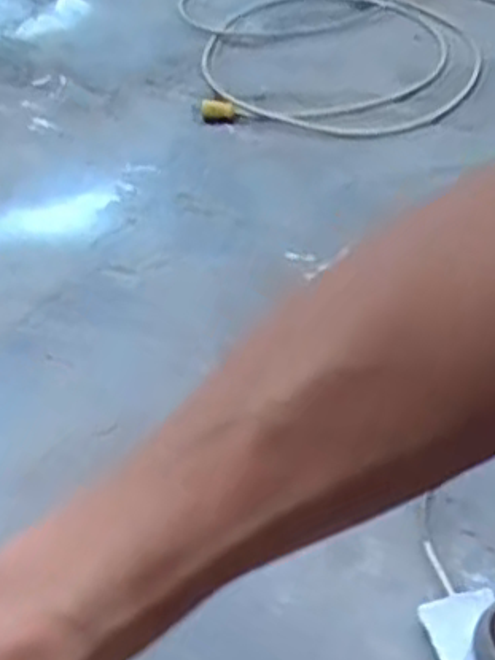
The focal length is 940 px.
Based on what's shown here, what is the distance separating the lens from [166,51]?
4.470ft

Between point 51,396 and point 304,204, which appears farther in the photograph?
point 304,204

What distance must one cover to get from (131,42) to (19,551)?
1.20 m

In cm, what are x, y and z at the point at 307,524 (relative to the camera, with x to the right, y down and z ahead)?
(1.8, 5.9, 28.1)

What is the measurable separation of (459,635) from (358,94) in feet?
2.45

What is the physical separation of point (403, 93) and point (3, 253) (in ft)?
1.77

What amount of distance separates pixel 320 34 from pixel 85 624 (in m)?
1.22

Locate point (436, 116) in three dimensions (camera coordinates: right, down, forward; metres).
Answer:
(0.232, -0.261, 1.210)

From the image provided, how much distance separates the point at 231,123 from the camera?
48.36 inches

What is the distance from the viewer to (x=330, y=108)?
1221 millimetres

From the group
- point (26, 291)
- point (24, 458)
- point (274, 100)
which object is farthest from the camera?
point (274, 100)

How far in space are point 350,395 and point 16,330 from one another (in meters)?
0.76

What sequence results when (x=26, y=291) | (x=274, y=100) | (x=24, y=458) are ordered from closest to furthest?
1. (x=24, y=458)
2. (x=26, y=291)
3. (x=274, y=100)

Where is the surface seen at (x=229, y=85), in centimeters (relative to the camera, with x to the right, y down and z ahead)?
(-2.6, -32.7, 129.7)

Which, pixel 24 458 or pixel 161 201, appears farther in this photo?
pixel 161 201

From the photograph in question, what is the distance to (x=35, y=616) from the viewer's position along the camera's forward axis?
278 mm

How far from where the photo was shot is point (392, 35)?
4.433 ft

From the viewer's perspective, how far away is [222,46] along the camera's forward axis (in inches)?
53.60

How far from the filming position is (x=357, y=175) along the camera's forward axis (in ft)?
3.74

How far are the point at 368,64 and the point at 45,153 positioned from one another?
0.44 metres

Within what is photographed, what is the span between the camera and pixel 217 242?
107.2 cm

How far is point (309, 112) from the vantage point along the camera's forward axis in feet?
4.03

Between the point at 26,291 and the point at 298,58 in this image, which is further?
the point at 298,58
